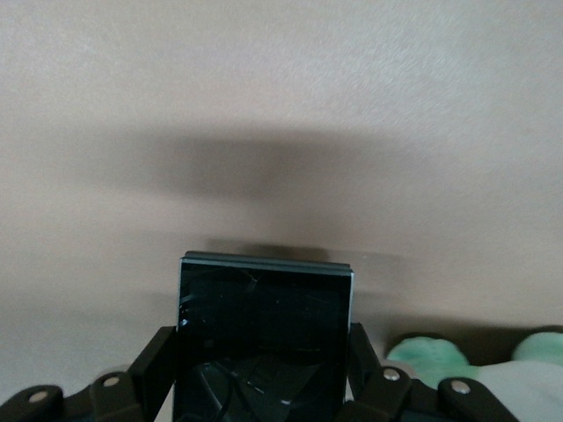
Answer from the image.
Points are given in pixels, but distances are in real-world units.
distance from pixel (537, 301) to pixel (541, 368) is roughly 4 cm
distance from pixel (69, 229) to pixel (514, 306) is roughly 23 cm
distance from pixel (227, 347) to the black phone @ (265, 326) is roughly 2 cm
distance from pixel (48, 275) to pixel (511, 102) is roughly 25 cm
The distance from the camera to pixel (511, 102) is 14 cm.
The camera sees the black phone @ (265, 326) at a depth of 14 cm.
